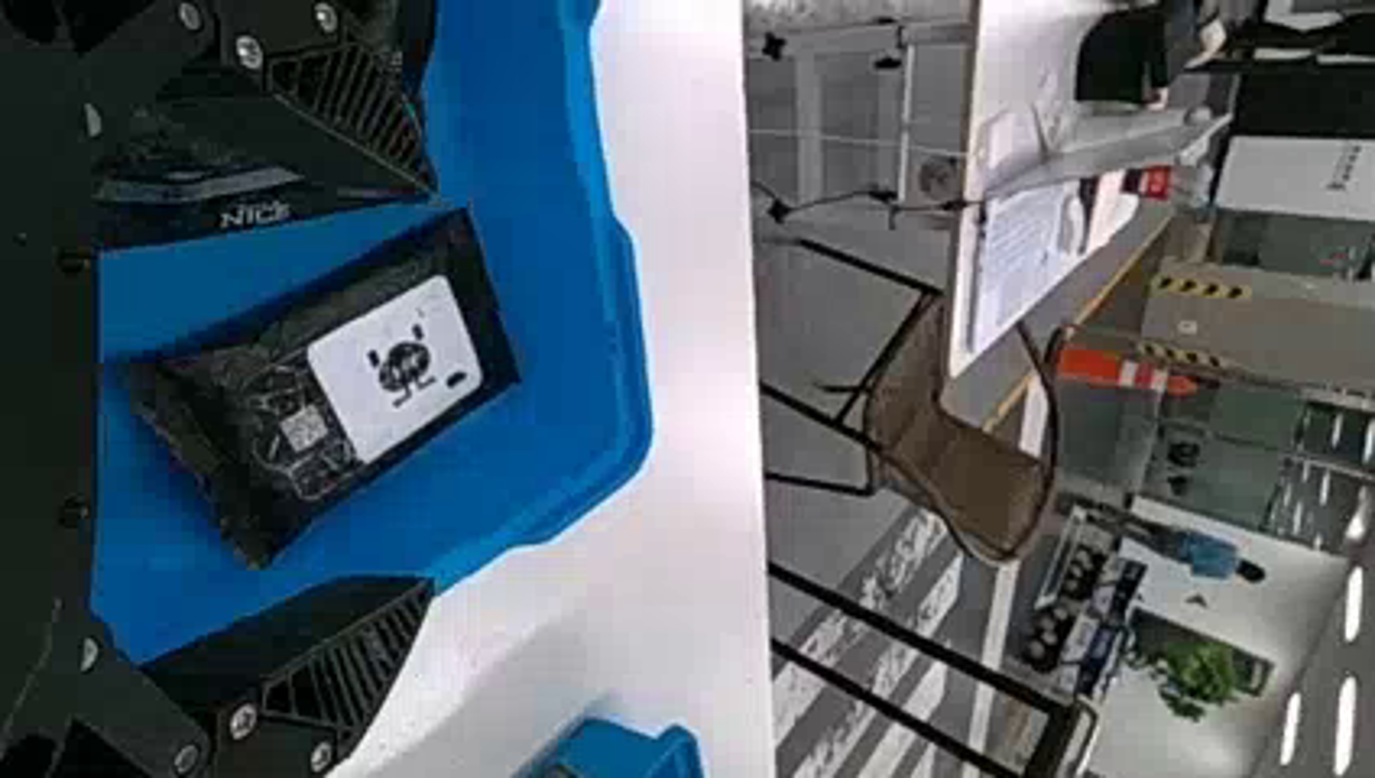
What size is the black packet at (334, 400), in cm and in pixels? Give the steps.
True size ≈ 13.3 cm
Edges: (189, 469), (497, 323)
Size in the image = sqrt((497 - 189)^2 + (469 - 323)^2) = 341 px
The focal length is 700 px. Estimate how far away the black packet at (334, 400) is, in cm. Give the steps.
Distance = focal length * true size / size in the image = 700 * 13.3 / 341 = 27.3 cm
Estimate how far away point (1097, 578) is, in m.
7.57
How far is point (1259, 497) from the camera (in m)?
8.06
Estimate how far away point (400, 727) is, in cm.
37.3
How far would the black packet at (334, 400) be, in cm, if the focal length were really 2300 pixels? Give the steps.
Distance = focal length * true size / size in the image = 2300 * 13.3 / 341 = 89.7 cm
